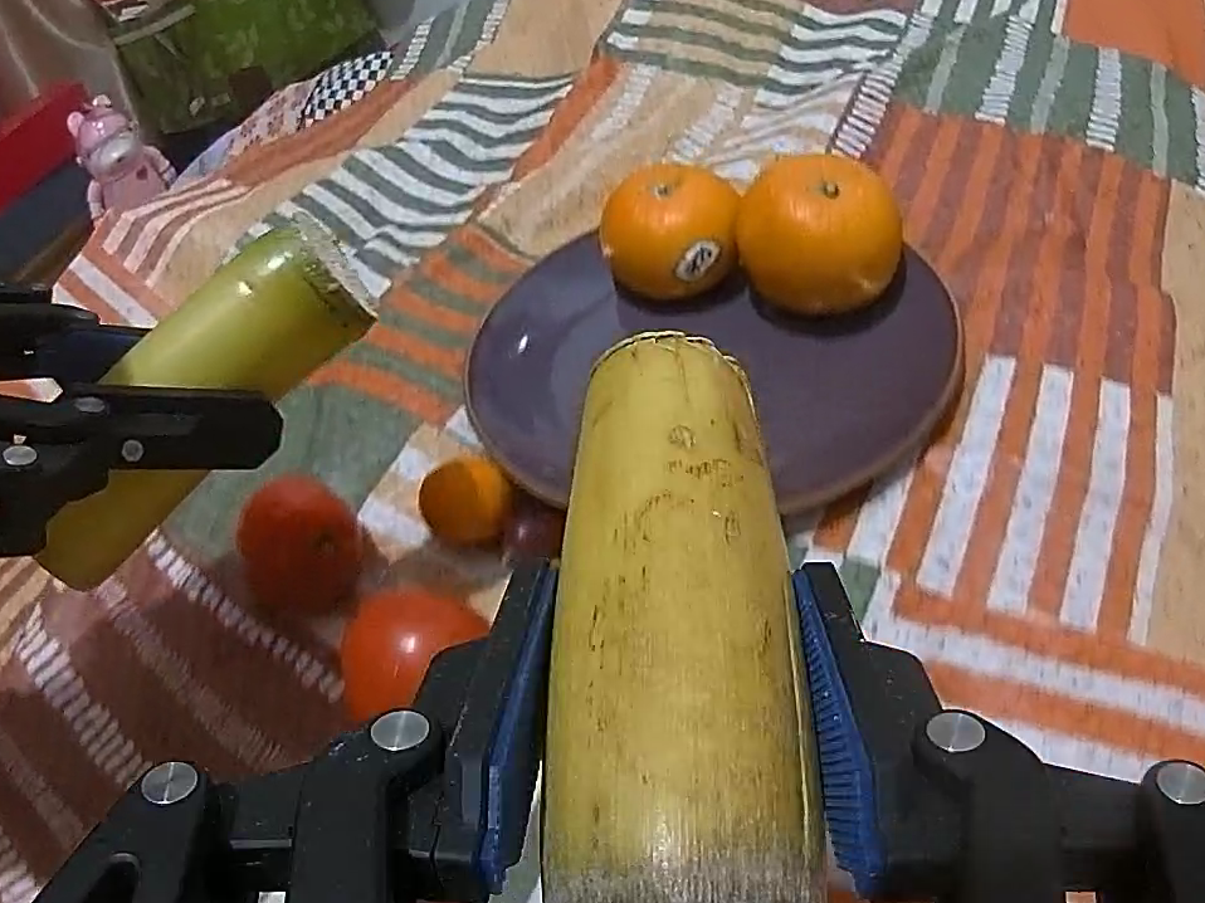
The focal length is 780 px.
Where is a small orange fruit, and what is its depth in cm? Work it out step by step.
Pixel: (466, 498)
Edges: (462, 550), (469, 456)
Span in pixels = √((469 − 462)² + (550 − 456)²) = 94 px
Physical span ≈ 3.2 cm
Depth = focal length × physical span ÷ span in pixels = 780 × 3.2 ÷ 94 = 26.6 cm
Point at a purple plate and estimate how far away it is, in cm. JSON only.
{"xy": [554, 345], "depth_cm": 32.0}
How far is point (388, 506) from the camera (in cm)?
27.6
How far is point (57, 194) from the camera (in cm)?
80.9
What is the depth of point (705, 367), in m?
0.134
